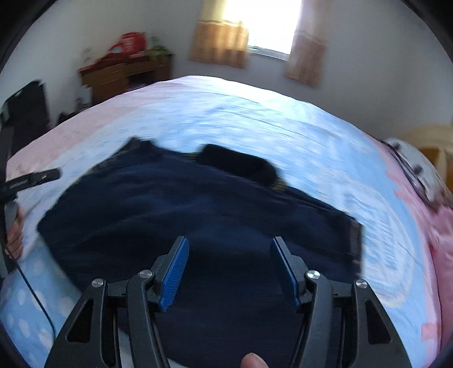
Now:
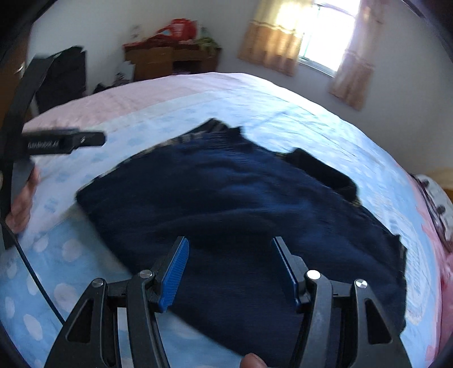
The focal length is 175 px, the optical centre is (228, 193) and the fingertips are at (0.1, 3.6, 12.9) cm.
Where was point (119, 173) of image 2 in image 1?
[60, 204]
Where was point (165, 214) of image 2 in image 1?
[86, 229]
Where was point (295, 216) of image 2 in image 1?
[186, 214]
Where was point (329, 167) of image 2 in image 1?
[242, 154]
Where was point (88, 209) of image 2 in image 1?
[44, 236]
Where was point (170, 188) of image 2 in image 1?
[88, 209]
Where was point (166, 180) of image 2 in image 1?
[87, 203]
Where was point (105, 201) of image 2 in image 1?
[52, 228]
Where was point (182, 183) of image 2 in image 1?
[96, 202]
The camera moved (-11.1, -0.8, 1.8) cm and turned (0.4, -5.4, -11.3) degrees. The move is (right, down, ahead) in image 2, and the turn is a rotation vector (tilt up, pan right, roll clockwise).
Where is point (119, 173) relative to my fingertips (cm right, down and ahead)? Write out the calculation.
Same point in image 1: (60, 204)
Lens distortion: too large to triangulate
Estimated depth ≈ 18.1 cm
Right of the camera ≈ -13.2 cm
Down from the camera ≈ -2.4 cm
From the fingertips = (right, down, depth) − fingertips = (-13.2, -2.4, 18.1) − (0.1, 3.6, 12.9) = (-13.3, -6.0, 5.2) cm
Would closing now pinch that exact spot? no
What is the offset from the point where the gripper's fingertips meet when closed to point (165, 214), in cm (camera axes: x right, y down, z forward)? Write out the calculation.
Same point in image 1: (86, 229)
Lens distortion: too large to triangulate
Estimated depth ≈ 16.5 cm
Right of the camera ≈ -6.2 cm
Down from the camera ≈ 2.0 cm
From the fingertips = (right, down, depth) − fingertips = (-6.2, 2.0, 16.5) − (0.1, 3.6, 12.9) = (-6.3, -1.6, 3.6) cm
Would closing now pinch that exact spot? no
